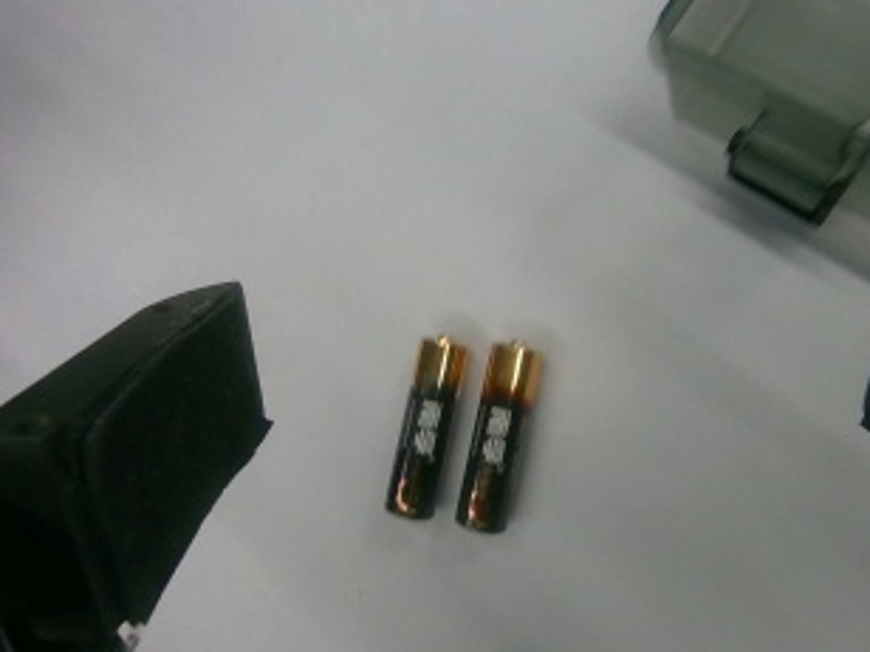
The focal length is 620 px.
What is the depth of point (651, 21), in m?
0.174
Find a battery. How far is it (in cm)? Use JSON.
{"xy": [439, 368], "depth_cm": 16.9}
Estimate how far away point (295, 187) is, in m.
0.203
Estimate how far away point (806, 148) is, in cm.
12.7
